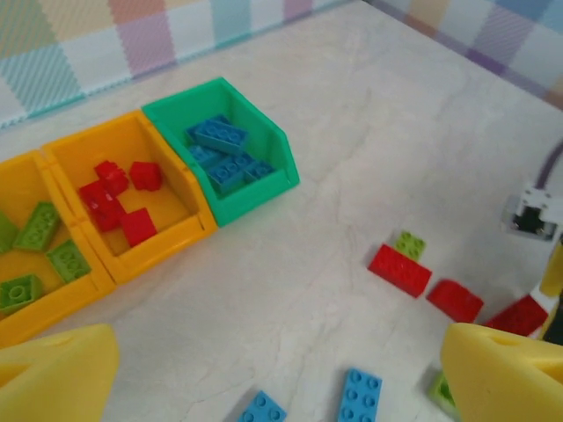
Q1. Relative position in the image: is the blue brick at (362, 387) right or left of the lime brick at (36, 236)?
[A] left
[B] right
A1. B

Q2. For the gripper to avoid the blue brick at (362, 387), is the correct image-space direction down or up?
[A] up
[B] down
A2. A

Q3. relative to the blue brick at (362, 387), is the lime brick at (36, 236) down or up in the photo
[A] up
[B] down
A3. A

